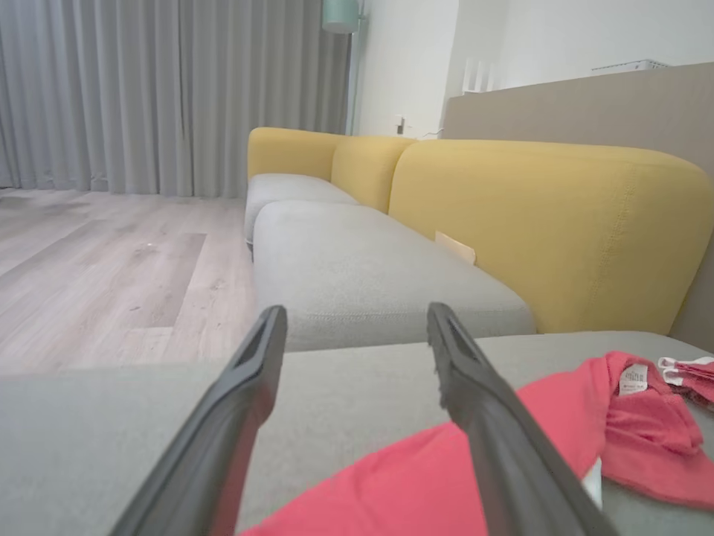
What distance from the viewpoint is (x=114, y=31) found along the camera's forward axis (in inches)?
114.05

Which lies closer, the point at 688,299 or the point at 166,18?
the point at 688,299

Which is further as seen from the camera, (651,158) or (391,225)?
(391,225)

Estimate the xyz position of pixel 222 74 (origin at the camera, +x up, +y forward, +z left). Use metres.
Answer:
(1.696, 3.219, 1.177)

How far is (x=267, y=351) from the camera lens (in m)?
0.085

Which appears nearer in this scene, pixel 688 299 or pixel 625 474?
pixel 625 474

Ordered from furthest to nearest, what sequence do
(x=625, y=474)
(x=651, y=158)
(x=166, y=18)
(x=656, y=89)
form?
(x=166, y=18) > (x=656, y=89) > (x=651, y=158) > (x=625, y=474)

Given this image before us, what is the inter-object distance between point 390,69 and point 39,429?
2.737 metres

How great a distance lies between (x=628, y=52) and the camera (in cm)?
122.4

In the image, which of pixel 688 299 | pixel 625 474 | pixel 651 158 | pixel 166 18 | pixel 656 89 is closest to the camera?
pixel 625 474

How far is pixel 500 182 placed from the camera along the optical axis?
974 millimetres

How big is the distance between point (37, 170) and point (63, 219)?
4.327ft

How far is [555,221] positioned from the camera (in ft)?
2.609

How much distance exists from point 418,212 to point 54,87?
333.2 cm

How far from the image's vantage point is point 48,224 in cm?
210.0

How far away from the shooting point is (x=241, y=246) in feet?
6.828

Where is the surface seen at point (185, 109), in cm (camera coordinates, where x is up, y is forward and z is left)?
(140.3, 322.2, 151.1)

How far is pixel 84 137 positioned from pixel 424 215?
10.628 ft

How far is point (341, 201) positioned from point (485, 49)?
1.031 m

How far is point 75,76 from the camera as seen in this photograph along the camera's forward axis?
115.37 inches

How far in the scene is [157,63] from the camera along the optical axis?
3.047 metres

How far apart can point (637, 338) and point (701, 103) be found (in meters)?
0.596

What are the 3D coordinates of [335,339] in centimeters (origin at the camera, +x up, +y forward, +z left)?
(-12.4, 63.1, 3.7)
